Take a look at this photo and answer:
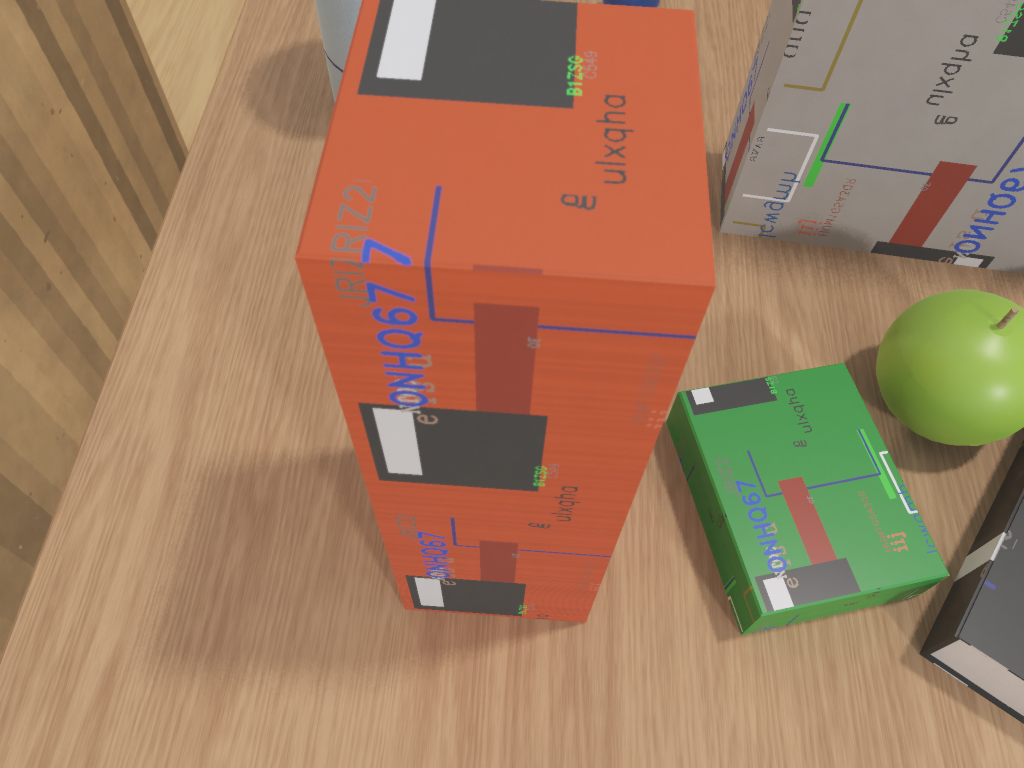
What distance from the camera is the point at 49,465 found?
0.921m

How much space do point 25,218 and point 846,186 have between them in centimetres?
81.8

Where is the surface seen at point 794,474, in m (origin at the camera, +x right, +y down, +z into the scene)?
(0.104, 0.033, 0.301)

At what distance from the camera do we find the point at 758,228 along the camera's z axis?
0.389 metres

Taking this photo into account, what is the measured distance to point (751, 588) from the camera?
0.279 meters

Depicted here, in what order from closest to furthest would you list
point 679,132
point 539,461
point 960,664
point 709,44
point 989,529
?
point 679,132 → point 539,461 → point 960,664 → point 989,529 → point 709,44

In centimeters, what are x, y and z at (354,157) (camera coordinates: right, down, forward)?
(-2.7, -3.8, 13.9)

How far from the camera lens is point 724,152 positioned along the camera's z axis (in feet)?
1.370

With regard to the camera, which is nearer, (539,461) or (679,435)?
(539,461)

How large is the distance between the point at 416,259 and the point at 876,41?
0.250 meters

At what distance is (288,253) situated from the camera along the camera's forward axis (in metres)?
0.383

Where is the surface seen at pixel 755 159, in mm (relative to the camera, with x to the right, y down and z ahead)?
(105, -97, 354)

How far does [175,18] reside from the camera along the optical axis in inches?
61.00

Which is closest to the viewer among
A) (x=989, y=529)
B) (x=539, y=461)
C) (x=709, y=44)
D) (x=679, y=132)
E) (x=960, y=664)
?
(x=679, y=132)

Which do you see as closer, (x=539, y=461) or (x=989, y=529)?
(x=539, y=461)

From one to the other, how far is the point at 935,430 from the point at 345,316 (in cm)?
25.9

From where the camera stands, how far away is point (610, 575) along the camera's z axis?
30.7 centimetres

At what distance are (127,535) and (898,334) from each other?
0.306m

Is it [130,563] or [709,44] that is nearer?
[130,563]

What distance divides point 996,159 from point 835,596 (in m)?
0.194

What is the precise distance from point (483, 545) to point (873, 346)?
0.222 m

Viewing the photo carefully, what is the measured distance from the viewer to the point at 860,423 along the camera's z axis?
31.3 cm

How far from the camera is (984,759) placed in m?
0.278
